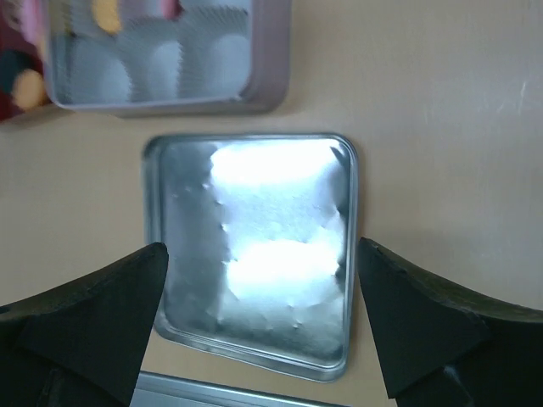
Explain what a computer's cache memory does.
Cache memory keeps frequently used data close to the processor so it can be accessed faster.

Of the two, the tin at pixel (x=263, y=80) and the point at (x=70, y=258), which is closest to the camera? Answer in JSON.
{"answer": "tin at pixel (x=263, y=80)"}

From the camera, how far is the point at (x=170, y=367)? In inches, please. Answer in JSON.
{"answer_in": 12.8}

distance from camera to the lid at pixel (x=254, y=254)? In inches, please. Answer in JSON.
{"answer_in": 10.8}

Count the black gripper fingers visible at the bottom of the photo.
There are two black gripper fingers.

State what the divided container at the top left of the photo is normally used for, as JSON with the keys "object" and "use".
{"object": "divided container", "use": "holding small items in separate compartments"}

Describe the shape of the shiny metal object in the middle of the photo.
Rectangular with rounded corners

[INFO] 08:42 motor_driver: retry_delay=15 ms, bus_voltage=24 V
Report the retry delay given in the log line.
15 ms

